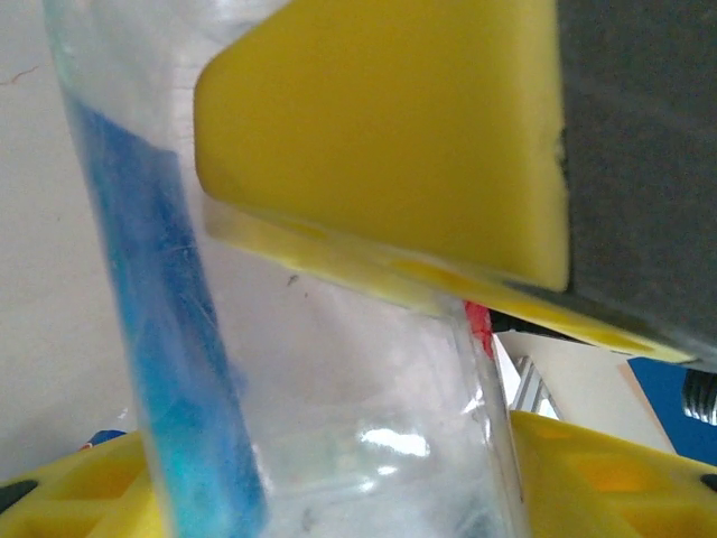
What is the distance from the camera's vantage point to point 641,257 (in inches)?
1.33

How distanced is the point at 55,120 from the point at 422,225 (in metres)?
0.32

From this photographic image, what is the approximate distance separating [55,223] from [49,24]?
0.15 m

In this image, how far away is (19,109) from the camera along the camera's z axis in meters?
0.26

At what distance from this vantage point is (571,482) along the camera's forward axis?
6.2cm

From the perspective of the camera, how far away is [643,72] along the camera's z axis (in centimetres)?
3.4

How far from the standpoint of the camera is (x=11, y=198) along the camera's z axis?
23.9cm

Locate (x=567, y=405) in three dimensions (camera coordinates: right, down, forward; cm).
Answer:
(32.5, 21.4, 68.3)

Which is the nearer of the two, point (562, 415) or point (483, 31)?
point (483, 31)

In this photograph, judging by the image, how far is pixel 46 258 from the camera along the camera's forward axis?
240 millimetres

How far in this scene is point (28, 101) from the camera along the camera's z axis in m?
0.27

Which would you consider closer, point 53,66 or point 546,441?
point 546,441

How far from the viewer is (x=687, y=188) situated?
3.5cm

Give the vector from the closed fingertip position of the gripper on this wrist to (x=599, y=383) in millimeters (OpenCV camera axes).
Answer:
(356, 137, 556)

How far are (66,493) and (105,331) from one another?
21.4 cm

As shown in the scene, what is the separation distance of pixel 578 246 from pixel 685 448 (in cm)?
76.8

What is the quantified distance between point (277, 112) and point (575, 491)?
0.06 m

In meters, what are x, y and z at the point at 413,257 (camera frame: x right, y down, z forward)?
(0.005, -0.001, 0.037)

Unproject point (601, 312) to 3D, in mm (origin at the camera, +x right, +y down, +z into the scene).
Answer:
(19, 3, 35)

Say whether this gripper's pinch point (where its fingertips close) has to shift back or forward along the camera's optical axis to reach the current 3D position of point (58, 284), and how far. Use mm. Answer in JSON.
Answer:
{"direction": "forward", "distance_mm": 147}

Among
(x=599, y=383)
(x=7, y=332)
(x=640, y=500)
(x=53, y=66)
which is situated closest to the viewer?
(x=640, y=500)

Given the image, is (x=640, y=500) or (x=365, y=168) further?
(x=640, y=500)

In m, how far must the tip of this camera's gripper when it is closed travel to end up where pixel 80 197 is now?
0.26

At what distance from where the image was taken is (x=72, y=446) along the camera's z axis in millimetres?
216

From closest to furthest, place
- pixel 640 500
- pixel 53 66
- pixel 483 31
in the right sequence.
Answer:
pixel 483 31, pixel 640 500, pixel 53 66

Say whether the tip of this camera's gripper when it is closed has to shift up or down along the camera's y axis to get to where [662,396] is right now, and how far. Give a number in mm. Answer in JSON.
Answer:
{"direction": "down", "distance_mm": 142}

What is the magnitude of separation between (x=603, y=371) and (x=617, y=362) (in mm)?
25
